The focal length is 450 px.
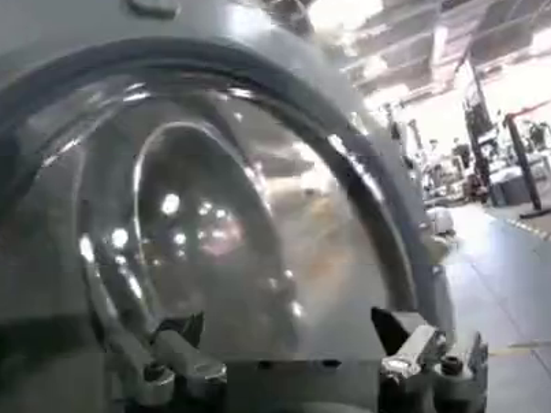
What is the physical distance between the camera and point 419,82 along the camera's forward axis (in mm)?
6320

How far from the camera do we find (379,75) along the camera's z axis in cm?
652.8

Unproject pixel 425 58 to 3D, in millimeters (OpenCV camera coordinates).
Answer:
(2089, -2062, 6312)

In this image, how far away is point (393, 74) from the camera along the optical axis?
21.195ft

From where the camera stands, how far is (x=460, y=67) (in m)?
6.144

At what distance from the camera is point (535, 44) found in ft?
19.180

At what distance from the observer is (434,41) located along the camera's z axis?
20.607 ft

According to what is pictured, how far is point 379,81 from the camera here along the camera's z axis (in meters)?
6.526

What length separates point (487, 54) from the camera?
6034 millimetres

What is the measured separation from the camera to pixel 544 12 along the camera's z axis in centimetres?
582.1
